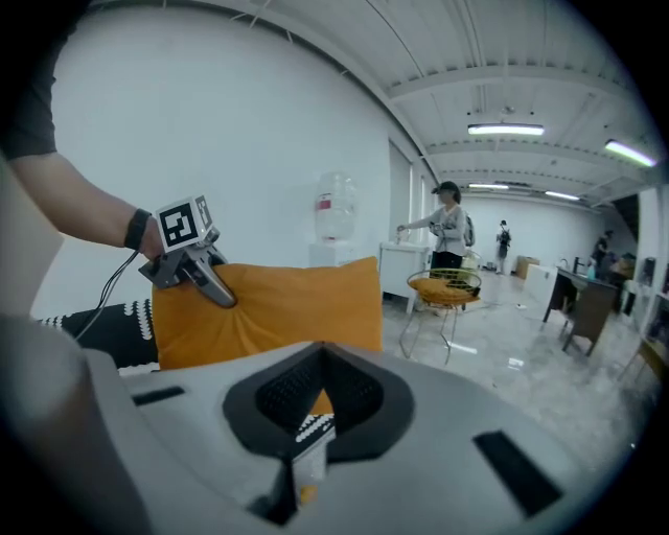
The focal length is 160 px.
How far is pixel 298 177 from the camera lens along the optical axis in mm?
981

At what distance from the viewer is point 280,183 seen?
90.7cm

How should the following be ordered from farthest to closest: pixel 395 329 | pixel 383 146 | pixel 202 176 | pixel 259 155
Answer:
pixel 383 146
pixel 395 329
pixel 259 155
pixel 202 176

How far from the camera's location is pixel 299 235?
3.479 ft

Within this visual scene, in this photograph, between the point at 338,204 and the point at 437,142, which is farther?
the point at 437,142

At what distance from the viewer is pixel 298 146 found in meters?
0.931

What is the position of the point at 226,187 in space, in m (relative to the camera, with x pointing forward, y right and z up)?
(0.702, -0.535, 0.426)

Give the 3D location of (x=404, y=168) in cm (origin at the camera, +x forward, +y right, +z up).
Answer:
(242.1, 139.5, 179.6)

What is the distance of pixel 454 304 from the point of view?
0.863m

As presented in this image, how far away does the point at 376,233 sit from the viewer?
5.693ft

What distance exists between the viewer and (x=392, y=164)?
208.9 cm

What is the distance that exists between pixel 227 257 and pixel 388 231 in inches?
71.80

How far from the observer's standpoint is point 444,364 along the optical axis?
2.956 ft

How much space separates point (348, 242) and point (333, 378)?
3.210 feet

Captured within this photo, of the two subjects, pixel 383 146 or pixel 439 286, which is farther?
pixel 383 146

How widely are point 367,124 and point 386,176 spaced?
2.141 ft

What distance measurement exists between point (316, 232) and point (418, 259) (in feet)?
3.840
